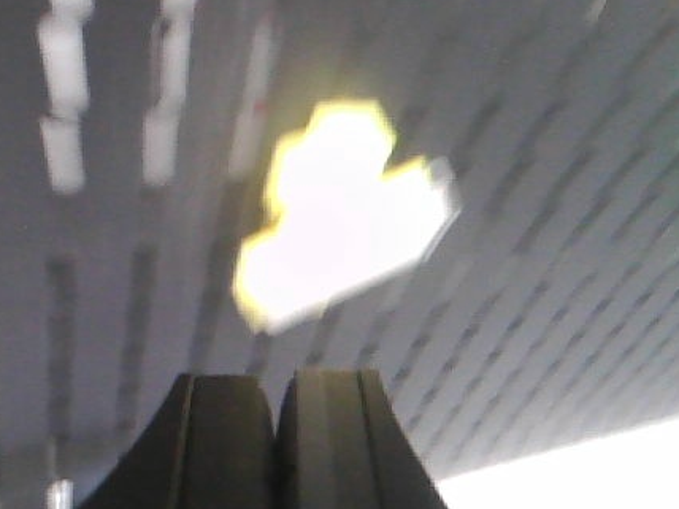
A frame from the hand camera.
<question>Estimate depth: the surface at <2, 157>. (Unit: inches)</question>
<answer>~5.1 inches</answer>
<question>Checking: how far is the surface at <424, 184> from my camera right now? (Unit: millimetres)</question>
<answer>~179 millimetres</answer>
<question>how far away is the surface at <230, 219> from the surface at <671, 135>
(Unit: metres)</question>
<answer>~0.113 metres</answer>
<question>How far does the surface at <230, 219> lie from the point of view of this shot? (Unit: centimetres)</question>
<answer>~16.2 centimetres</answer>
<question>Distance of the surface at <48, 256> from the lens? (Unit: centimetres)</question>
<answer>~14.6 centimetres</answer>
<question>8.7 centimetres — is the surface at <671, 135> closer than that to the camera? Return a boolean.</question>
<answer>false</answer>
